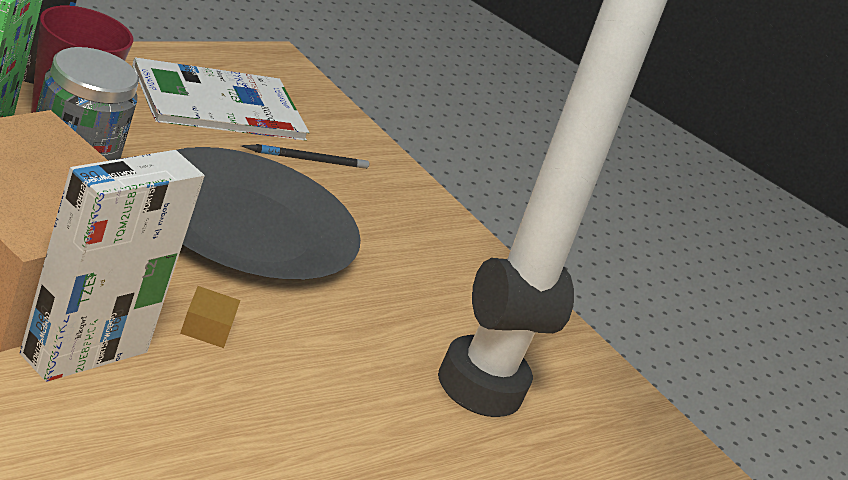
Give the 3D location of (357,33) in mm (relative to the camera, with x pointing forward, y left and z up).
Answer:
(3977, 177, 549)

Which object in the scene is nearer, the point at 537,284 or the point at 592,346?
the point at 537,284

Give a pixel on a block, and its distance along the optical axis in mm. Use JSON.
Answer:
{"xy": [210, 316], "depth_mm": 1244}

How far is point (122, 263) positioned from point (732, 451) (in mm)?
2007

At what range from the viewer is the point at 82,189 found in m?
1.068

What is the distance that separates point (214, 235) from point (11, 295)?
0.955 ft

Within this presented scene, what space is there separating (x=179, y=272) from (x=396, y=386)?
0.218 metres

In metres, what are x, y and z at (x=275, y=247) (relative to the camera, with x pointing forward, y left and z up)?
(1.408, 0.140, -0.007)

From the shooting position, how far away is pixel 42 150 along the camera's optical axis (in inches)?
48.98

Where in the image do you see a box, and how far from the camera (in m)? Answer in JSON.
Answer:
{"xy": [109, 262], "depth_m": 1.109}

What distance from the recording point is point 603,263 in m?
3.374

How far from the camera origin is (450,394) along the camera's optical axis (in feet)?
4.279

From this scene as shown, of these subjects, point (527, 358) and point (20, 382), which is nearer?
point (20, 382)

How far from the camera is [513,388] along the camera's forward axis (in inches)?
50.98

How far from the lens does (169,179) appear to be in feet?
3.627

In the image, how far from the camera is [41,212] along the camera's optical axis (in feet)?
3.832

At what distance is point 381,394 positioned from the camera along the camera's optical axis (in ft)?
4.195

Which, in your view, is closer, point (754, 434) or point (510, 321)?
point (510, 321)

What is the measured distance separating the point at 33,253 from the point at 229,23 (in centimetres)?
269.0
